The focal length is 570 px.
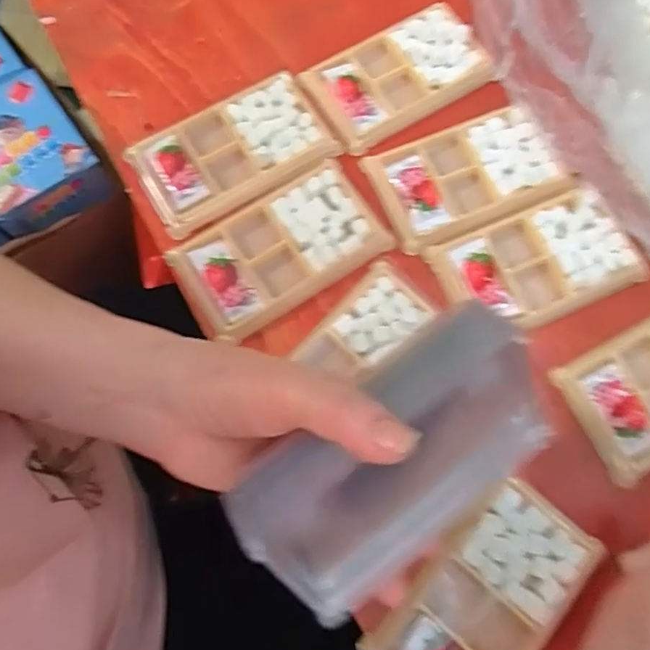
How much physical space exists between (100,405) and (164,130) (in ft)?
0.718

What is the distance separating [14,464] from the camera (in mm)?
307

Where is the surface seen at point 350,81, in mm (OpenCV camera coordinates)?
(19, -185, 420)

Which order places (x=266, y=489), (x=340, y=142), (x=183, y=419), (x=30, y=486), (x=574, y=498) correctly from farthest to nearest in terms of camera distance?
(x=340, y=142)
(x=574, y=498)
(x=30, y=486)
(x=183, y=419)
(x=266, y=489)

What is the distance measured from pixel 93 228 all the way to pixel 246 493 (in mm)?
615

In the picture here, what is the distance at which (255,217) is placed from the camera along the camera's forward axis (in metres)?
0.398

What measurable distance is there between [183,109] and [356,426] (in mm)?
303

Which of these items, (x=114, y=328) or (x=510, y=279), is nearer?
(x=114, y=328)

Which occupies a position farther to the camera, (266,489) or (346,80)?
(346,80)

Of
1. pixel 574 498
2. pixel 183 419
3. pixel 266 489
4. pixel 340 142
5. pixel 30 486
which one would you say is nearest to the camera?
pixel 266 489

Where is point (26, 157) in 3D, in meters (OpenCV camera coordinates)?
(-0.370, -0.208, 0.685)

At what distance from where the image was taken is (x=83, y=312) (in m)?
0.288

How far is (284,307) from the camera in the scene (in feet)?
1.254

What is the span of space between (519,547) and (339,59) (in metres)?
0.357

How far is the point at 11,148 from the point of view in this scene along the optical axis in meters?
0.687

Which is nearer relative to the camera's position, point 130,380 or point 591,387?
point 130,380

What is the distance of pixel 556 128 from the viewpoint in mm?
395

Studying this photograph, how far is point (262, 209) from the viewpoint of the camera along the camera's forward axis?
0.395 m

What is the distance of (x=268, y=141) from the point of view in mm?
401

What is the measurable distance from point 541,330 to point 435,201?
11.4 cm

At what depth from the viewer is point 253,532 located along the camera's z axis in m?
0.229

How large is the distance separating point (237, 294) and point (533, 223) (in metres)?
0.212

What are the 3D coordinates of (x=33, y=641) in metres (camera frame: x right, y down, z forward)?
(-0.125, 0.135, 0.253)
